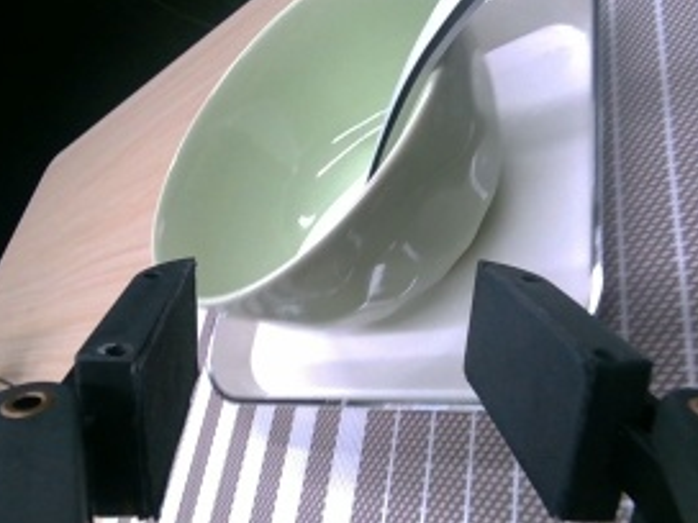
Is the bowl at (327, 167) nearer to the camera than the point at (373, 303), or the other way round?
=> It looks like the point at (373, 303) is nearer.
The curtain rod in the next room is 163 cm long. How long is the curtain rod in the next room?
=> The curtain rod is 163 cm long.
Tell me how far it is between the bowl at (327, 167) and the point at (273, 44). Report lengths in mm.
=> It comes to 51 millimeters.
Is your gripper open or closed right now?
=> It is open.
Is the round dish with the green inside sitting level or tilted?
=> It is tilted onto its side.
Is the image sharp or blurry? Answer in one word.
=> Blurry
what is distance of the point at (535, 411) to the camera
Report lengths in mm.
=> The camera is 82 millimeters from the point at (535, 411).
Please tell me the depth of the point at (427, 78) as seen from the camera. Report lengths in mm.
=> It's roughly 129 millimeters from the lens.
